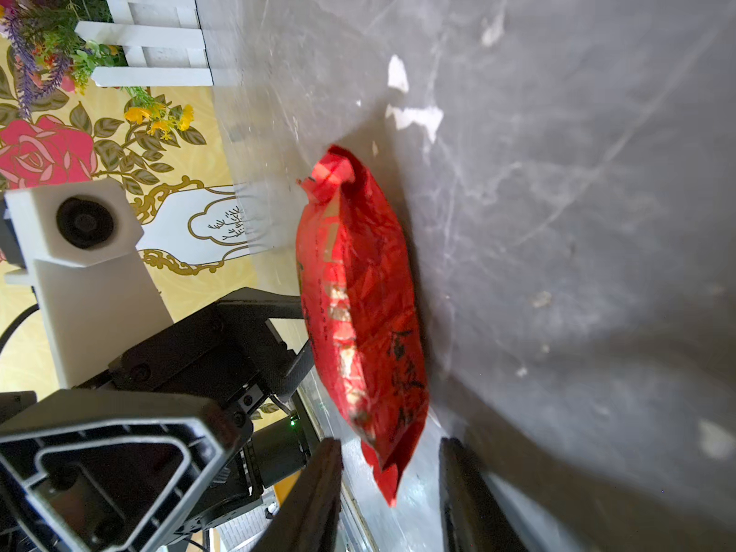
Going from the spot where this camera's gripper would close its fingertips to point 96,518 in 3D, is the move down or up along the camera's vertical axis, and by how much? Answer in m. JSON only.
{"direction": "down", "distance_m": 0.030}

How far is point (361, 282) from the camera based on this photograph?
8.4 centimetres

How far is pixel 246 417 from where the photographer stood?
0.577 ft

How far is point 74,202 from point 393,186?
0.14 metres

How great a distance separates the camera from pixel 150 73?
14.97 inches

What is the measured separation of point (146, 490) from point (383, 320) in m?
0.12

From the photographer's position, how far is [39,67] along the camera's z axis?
1.045 feet

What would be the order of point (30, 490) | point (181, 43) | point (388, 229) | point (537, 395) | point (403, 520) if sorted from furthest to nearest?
point (181, 43), point (403, 520), point (30, 490), point (388, 229), point (537, 395)

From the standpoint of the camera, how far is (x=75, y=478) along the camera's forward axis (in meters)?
0.12

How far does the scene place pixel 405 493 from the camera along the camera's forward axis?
0.15 m

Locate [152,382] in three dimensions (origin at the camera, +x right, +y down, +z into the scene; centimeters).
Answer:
(-10.0, 4.6, 15.0)

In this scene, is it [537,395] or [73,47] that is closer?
[537,395]

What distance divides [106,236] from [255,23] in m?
0.14

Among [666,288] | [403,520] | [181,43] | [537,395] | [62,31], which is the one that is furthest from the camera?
[181,43]

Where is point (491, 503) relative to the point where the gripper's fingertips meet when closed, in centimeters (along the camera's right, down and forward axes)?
(2.2, -0.4, -2.8)

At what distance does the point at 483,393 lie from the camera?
0.260 feet

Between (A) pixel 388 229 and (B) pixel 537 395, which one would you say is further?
(A) pixel 388 229

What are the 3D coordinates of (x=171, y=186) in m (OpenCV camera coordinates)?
(-0.323, -0.138, 0.529)

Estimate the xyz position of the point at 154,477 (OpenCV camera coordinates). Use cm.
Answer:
(-8.2, 7.3, 12.4)

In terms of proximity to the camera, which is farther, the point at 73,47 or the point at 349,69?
the point at 73,47

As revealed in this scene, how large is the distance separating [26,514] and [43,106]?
21.19 inches

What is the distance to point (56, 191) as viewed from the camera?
135mm

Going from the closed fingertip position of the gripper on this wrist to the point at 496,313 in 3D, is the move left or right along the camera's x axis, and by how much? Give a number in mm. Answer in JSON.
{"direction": "right", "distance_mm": 24}

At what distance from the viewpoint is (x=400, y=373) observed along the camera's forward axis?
9.1 cm

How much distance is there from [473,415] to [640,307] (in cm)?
5.3

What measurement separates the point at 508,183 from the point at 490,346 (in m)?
0.04

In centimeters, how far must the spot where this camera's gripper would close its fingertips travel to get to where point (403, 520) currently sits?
9.4
